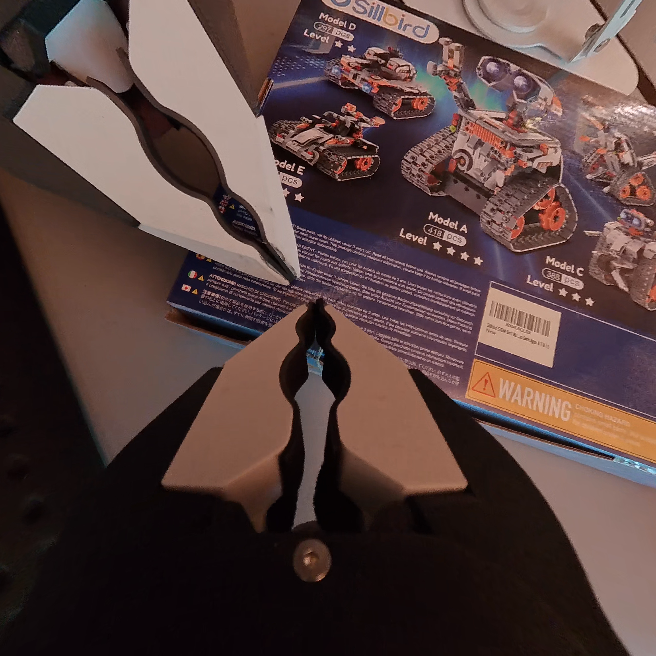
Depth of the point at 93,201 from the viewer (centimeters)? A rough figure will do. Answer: 11 cm or so.
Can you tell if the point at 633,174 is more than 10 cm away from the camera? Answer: yes
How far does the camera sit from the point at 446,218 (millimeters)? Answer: 174 mm, roughly.
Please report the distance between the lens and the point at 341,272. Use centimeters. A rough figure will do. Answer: Its depth is about 16 cm.
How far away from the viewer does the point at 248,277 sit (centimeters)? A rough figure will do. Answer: I'd say 15 cm.
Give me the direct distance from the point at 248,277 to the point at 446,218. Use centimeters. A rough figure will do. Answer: Looks like 11 cm.
